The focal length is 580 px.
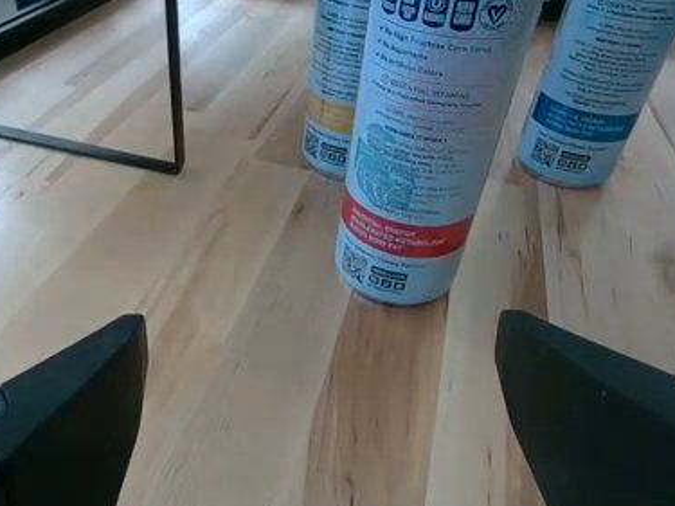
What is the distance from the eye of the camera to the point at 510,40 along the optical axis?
7.70 inches

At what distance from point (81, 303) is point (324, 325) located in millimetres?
108

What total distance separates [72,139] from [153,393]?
0.21 m

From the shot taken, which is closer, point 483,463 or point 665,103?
point 483,463

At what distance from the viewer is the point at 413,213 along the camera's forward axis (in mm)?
236

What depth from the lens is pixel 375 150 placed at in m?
0.23

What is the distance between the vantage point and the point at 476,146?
8.70 inches

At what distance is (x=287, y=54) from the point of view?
1.615 ft

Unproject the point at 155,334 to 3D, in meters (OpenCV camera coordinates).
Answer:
(-0.077, 0.034, 0.240)

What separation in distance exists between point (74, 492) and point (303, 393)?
15.8cm

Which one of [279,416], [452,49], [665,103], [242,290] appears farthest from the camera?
[665,103]

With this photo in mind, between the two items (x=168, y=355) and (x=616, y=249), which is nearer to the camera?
(x=168, y=355)

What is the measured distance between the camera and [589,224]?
341 mm

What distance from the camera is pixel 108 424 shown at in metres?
0.08

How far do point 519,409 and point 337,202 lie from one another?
237mm

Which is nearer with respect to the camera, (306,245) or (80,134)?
(306,245)

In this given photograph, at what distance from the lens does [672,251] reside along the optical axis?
12.96 inches

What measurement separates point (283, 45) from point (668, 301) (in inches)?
14.06

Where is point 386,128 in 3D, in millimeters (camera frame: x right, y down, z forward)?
(17, -46, 218)

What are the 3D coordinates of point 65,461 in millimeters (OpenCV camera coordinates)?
(-34, 26, 69)

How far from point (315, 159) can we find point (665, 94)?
32.0 centimetres

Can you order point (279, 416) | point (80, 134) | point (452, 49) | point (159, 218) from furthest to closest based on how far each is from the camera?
point (80, 134) > point (159, 218) > point (279, 416) > point (452, 49)

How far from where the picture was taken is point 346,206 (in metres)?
0.26
